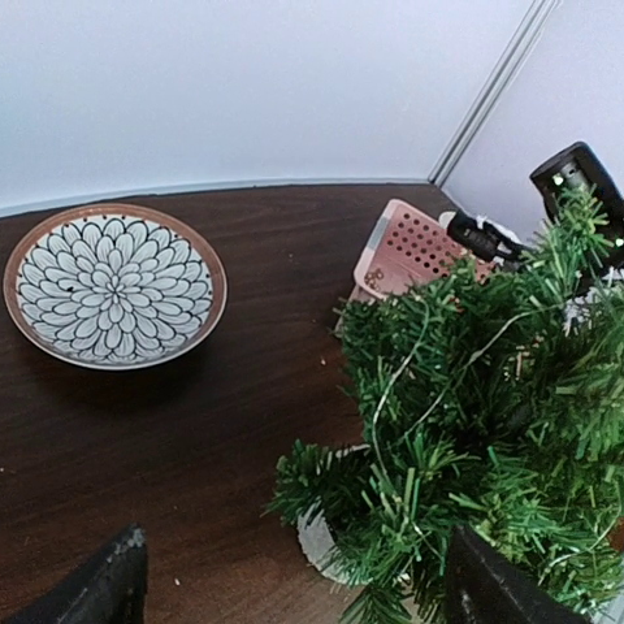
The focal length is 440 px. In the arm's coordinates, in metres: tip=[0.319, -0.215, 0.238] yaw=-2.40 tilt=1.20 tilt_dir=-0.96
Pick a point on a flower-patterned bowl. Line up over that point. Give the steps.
Flower-patterned bowl: pixel (116, 286)
Spot straight below the gripper: (190, 617)
Gap right in the picture ≈ -0.115 m
Gap up in the picture ≈ 0.271 m
Picture right, in the arm's axes = (cos(yaw), sin(yaw)) = (cos(-2.40), sin(-2.40)) = (-0.737, -0.675)
Picture up, in the arm's axes = (-sin(yaw), cos(yaw)) = (0.675, -0.737)
Move = gap right × picture right + gap up × picture up = -0.115 × (-0.737, -0.675) + 0.271 × (0.675, -0.737) = (0.268, -0.122) m
Goal = tip + move = (0.319, -0.215) + (0.268, -0.122) = (0.587, -0.337) m
Distance to move = √(0.268² + (-0.122)²) = 0.294 m
Lined up before moving (within 0.02 m)? 0.294 ≥ 0.02, so no
